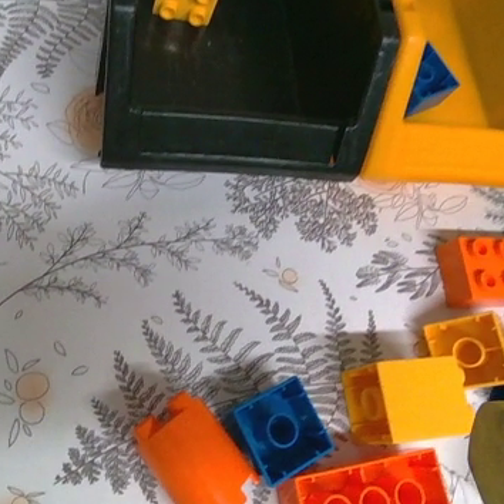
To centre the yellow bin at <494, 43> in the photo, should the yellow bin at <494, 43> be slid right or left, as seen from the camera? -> Left.
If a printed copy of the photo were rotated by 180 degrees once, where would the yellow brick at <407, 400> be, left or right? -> Left.
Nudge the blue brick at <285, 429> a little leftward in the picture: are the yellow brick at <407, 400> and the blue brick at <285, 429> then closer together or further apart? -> Further apart.
